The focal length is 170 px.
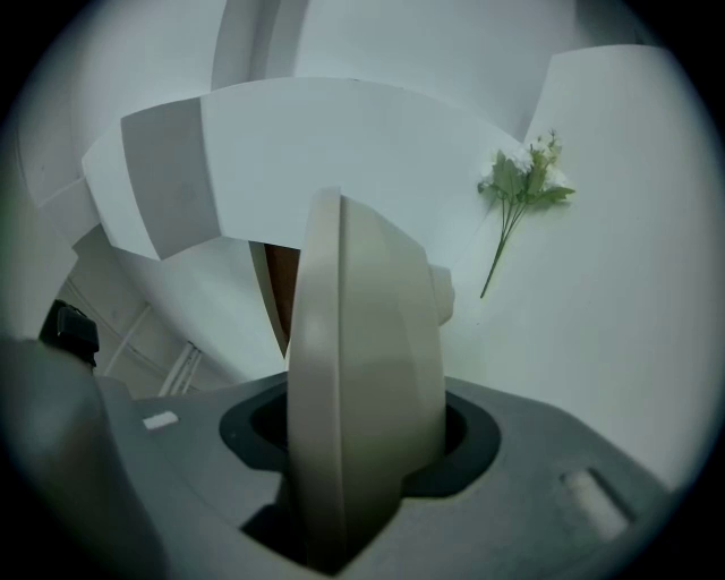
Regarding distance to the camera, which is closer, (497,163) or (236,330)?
(497,163)

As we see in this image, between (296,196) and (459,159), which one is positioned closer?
(459,159)

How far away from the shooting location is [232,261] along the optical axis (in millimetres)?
560

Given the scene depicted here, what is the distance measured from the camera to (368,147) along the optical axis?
0.869ft

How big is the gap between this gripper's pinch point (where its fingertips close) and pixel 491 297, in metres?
0.320

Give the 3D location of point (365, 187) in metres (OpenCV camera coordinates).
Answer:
(0.007, -0.201, 0.320)

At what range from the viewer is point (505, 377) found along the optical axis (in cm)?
21.0

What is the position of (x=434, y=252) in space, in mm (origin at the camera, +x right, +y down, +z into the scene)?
(184, -86, 410)

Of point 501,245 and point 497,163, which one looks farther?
point 501,245

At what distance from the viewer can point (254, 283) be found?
2.069ft

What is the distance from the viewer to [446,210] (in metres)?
0.333

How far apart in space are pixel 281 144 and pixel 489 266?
19.22 inches

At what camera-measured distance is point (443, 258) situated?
0.421 m

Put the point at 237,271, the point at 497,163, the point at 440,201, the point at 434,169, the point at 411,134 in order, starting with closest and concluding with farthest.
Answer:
the point at 497,163 → the point at 411,134 → the point at 434,169 → the point at 440,201 → the point at 237,271

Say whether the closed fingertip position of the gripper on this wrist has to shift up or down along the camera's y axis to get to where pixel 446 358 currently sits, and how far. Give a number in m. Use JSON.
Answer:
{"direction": "down", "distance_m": 0.130}

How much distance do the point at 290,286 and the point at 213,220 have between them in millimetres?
481

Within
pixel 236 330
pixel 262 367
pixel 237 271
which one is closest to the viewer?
pixel 237 271

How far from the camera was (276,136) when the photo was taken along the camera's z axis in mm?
250

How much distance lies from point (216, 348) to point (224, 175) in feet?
5.897

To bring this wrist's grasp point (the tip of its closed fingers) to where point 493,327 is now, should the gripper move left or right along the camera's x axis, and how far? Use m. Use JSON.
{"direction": "right", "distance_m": 0.252}

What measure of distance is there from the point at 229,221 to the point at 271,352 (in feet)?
3.394

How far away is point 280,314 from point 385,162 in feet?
3.206

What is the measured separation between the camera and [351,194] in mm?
332

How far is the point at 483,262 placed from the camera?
0.325m

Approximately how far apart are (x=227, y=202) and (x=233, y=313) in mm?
702

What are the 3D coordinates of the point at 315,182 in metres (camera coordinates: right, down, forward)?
(-0.097, -0.215, 0.319)

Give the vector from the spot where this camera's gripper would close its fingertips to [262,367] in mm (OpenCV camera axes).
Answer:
(-963, 745, 1329)
